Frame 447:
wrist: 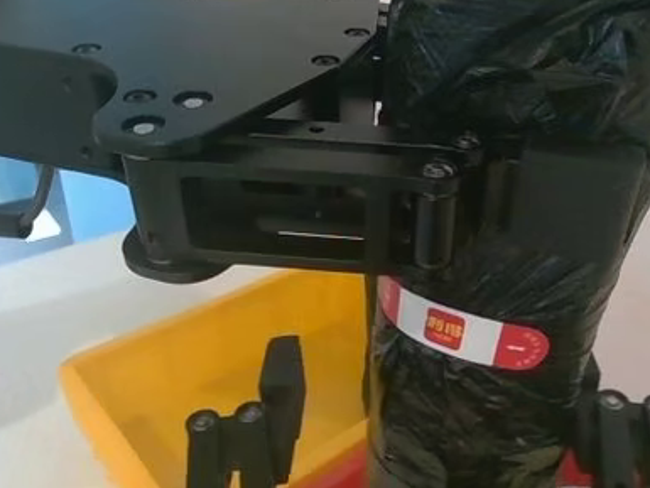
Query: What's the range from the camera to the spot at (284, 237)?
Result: Depth: 10.7 centimetres.
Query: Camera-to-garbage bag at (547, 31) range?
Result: Looks like 9.7 centimetres.
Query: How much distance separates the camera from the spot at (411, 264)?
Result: Looks like 11.3 centimetres.
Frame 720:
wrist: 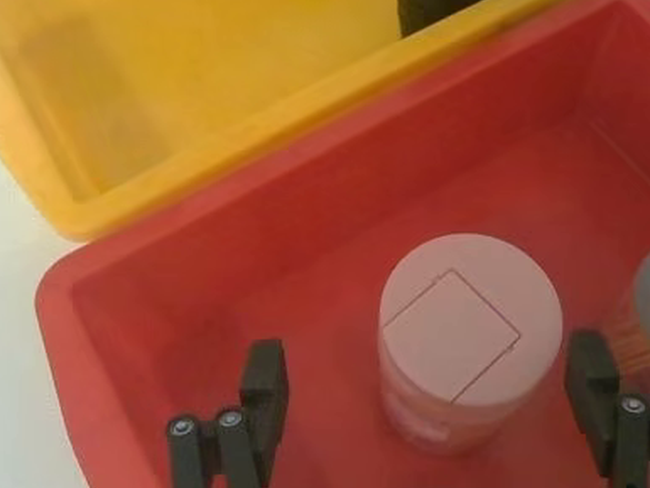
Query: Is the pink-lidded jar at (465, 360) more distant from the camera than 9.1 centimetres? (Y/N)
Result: Y
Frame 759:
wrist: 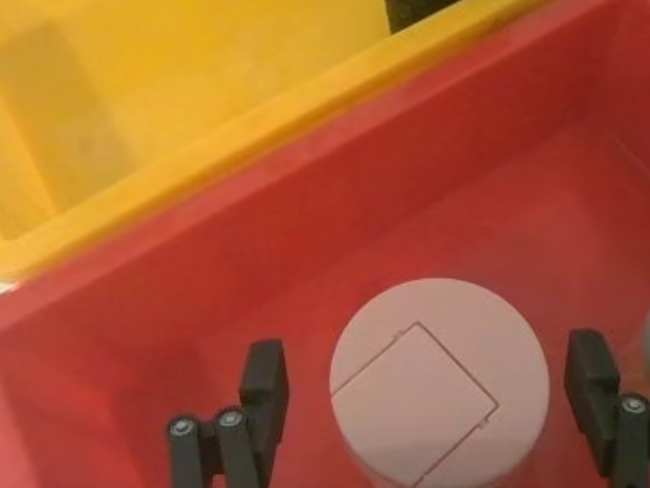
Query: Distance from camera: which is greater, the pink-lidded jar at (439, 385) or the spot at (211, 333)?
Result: Farther: the spot at (211, 333)
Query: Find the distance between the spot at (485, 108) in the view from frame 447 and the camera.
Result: About 10.6 centimetres.
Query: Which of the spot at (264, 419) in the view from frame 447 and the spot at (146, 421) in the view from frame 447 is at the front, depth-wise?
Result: That's the spot at (264, 419) in the view from frame 447.
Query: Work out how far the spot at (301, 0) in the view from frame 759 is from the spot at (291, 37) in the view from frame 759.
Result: Somewhere around 2.3 centimetres.
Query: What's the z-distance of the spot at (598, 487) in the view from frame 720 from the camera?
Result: Roughly 22.2 centimetres from the viewpoint.
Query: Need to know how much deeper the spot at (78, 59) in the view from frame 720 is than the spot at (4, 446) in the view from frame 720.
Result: About 7.2 centimetres.
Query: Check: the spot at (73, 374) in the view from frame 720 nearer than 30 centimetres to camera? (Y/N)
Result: Y
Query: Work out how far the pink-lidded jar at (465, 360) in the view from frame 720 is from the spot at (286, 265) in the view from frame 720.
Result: ~10.8 centimetres
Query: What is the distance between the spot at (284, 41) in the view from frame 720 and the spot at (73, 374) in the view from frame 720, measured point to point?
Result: I get 19.9 centimetres.
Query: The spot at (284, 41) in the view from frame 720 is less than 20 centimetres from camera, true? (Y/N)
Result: N
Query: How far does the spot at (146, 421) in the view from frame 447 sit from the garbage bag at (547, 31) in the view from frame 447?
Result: I get 45.6 centimetres.
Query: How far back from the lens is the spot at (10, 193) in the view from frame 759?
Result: Close to 22.9 centimetres.
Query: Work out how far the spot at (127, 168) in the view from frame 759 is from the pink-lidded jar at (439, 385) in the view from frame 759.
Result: Roughly 18.3 centimetres.
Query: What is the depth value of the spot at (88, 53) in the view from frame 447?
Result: The spot at (88, 53) in the view from frame 447 sits about 11.9 centimetres away.
